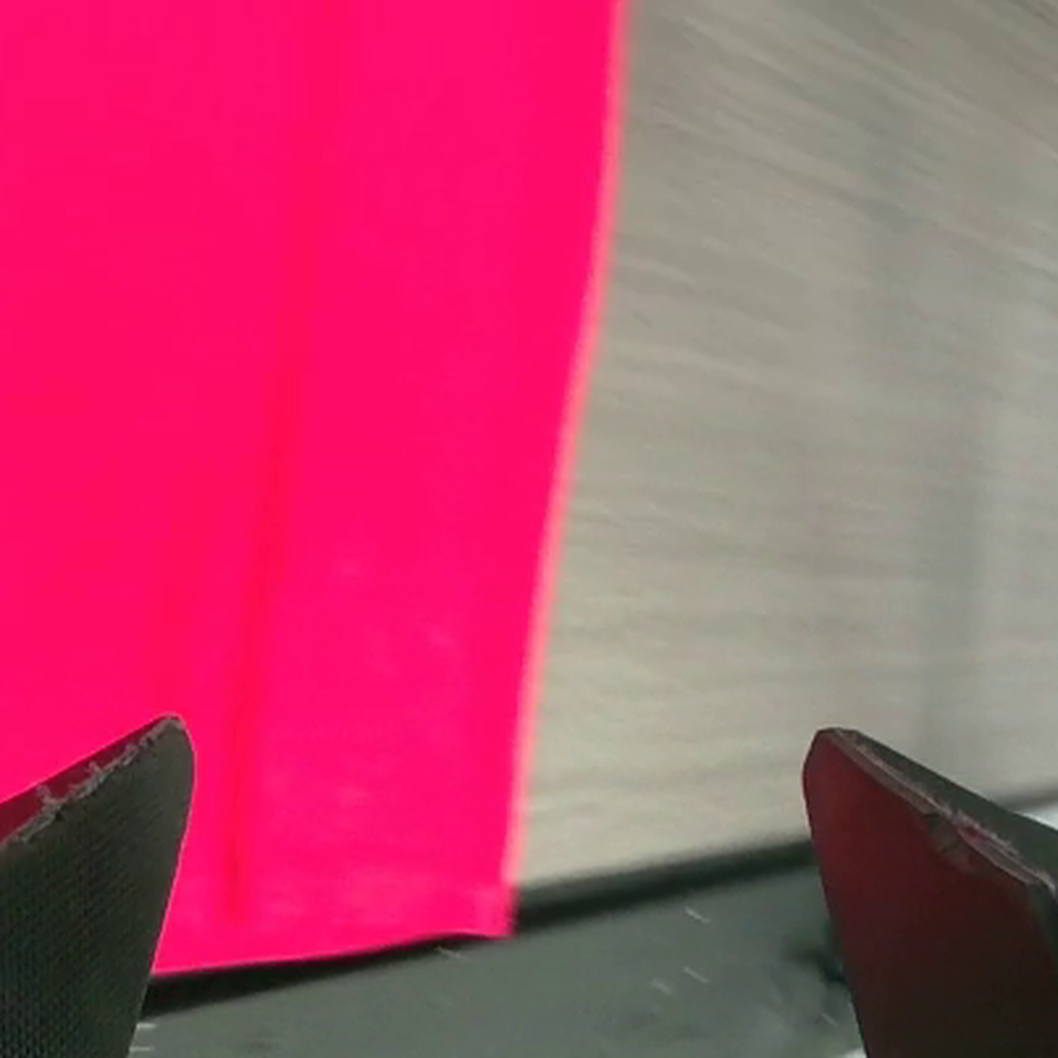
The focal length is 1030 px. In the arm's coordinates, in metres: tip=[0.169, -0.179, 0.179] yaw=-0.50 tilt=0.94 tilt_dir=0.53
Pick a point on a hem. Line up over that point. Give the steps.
Hem: pixel (318, 941)
Going straight down, the gripper lands at: (164, 640)
Offset right in the picture ≈ 0.043 m
Offset up in the picture ≈ -0.098 m
Picture right, in the arm's axes = (cos(yaw), sin(yaw)) = (cos(-0.50), sin(-0.50)) = (0.878, -0.479)
Picture up, in the arm's axes = (-sin(yaw), cos(yaw)) = (0.479, 0.878)
Move = offset right · picture right + offset up · picture up = 0.043 · (0.878, -0.479) + (-0.098) · (0.479, 0.878) = (-0.009, -0.107) m
Target = tip + move = (0.169, -0.179) + (-0.009, -0.107) = (0.160, -0.286) m
Length of the move = √((-0.009)² + (-0.107)²) = 0.107 m
Lined up already (within 0.02 m)? 0.107 ≥ 0.02, so no
